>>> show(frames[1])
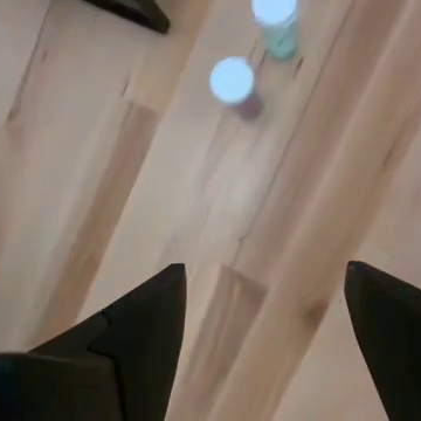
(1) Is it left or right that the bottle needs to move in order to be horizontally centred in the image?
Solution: left
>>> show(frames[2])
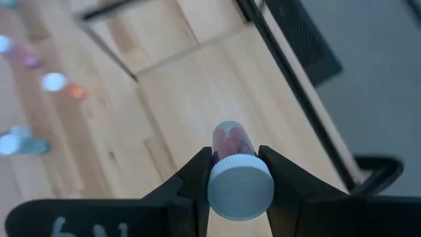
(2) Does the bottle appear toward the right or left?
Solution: left
